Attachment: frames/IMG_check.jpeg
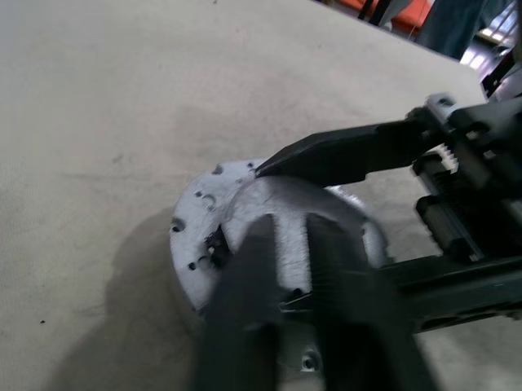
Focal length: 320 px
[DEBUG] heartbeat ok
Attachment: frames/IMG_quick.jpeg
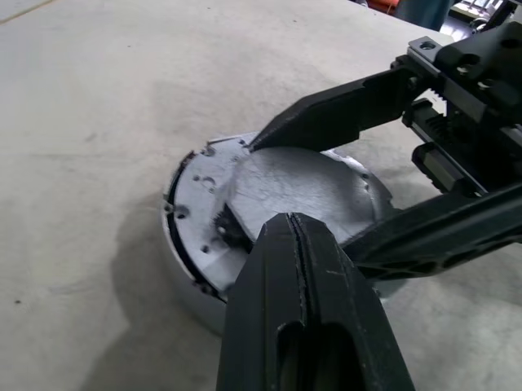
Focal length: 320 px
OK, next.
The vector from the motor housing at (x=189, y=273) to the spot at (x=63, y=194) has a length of 72 mm.
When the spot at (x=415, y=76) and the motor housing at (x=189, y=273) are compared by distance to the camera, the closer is the motor housing at (x=189, y=273).
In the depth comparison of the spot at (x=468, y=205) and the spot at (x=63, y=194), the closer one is the spot at (x=468, y=205).
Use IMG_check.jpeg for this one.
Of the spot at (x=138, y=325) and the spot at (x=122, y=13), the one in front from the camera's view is the spot at (x=138, y=325).
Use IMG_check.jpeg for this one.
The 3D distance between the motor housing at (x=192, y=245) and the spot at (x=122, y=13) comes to 241 mm.
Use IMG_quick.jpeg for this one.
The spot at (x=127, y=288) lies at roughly 115 mm from the camera.
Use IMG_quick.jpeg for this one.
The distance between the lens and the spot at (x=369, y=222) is 117 mm.
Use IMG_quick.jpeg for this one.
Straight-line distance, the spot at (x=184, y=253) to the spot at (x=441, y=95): 110 mm.
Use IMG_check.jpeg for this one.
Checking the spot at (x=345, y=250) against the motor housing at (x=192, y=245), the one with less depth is the spot at (x=345, y=250).
